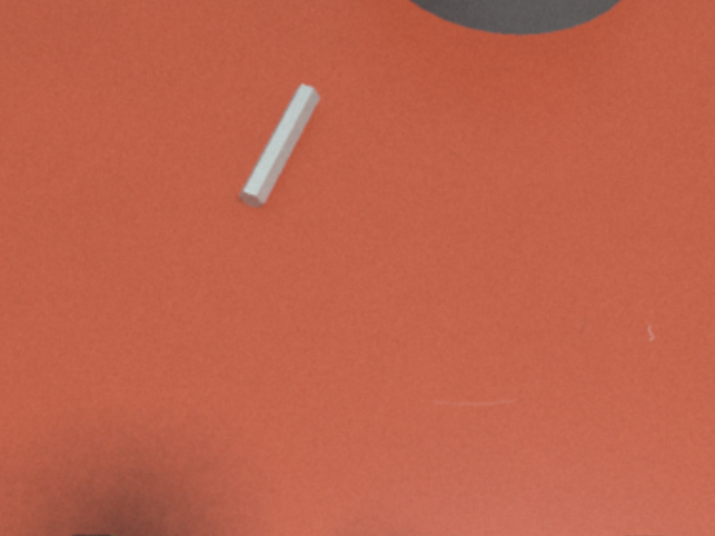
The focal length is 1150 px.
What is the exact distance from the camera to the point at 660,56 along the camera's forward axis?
436 mm

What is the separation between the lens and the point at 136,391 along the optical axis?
1.164 feet

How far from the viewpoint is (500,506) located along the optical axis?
33.4cm

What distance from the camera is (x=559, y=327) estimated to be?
1.210 feet

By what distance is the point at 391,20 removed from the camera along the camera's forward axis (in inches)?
17.48

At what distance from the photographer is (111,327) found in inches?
14.48

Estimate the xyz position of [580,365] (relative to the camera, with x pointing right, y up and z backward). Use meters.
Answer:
(0.071, -0.031, -0.361)

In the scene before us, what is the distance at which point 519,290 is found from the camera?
0.38 metres

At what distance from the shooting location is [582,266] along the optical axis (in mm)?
382

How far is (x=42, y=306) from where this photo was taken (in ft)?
1.22
